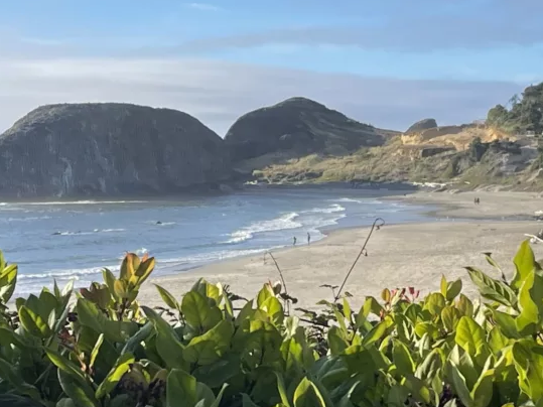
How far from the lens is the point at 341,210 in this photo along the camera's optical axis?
231 ft

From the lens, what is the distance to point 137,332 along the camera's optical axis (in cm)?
192

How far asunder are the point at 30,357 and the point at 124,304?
0.51m

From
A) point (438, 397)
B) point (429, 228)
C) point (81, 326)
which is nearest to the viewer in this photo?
point (438, 397)

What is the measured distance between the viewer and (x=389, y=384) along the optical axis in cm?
175

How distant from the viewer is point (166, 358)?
1784mm

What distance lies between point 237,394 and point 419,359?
1.35ft

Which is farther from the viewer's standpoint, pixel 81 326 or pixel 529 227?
pixel 529 227

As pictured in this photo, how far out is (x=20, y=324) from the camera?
217 centimetres

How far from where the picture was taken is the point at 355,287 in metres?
29.6

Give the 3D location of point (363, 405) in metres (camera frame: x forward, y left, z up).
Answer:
(1.66, -0.18, -0.40)

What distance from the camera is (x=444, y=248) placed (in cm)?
4042

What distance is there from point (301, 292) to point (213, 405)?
26.0 m

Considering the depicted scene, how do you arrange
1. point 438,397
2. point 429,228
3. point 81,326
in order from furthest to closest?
point 429,228 → point 81,326 → point 438,397

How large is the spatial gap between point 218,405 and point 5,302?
51.5 inches

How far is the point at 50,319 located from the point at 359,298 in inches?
947

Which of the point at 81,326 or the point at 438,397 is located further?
the point at 81,326

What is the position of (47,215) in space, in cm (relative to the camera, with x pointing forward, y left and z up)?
(7659, 1991, -106)

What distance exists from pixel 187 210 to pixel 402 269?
156 ft

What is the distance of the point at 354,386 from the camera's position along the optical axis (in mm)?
1597

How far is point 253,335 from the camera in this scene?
1912mm

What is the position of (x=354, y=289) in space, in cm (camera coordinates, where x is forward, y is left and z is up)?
(2933, -287, -298)

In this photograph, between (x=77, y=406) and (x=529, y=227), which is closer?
(x=77, y=406)
